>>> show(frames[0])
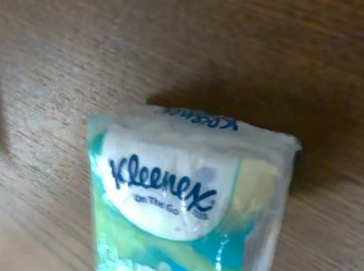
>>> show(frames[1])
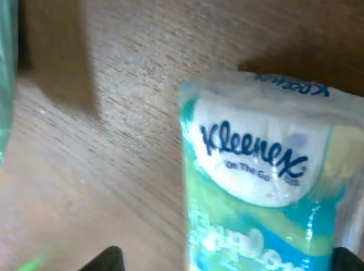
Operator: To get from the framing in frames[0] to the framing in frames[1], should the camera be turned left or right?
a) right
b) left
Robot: b
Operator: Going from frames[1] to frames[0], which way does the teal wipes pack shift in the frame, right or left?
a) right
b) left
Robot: b
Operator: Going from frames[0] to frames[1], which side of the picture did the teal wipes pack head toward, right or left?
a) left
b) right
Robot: b
